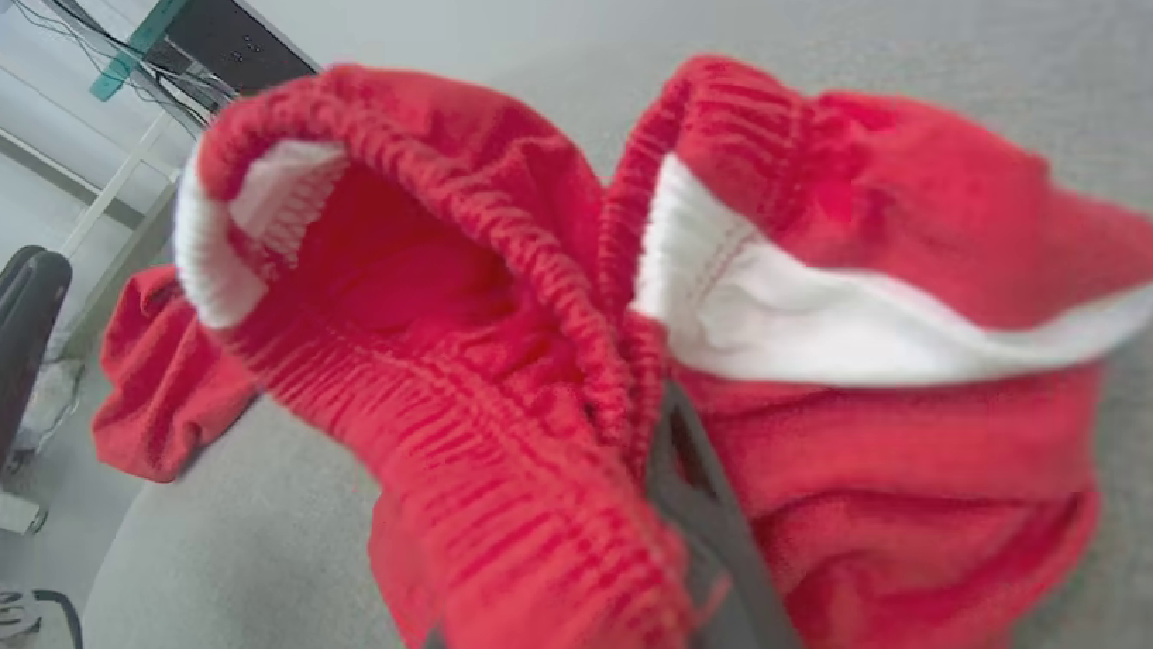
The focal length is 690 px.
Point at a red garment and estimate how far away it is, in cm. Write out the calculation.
Location: (183, 387)
Edges: (109, 324), (197, 448)
Apparent span = sqrt((197 - 109)**2 + (448 - 324)**2) = 152 px
Physical span ~ 9.2 cm
Distance = focal length * physical span / apparent span = 690 * 9.2 / 152 = 41.8 cm
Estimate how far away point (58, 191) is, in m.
2.475
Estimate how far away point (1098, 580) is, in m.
0.118
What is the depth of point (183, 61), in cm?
171.4
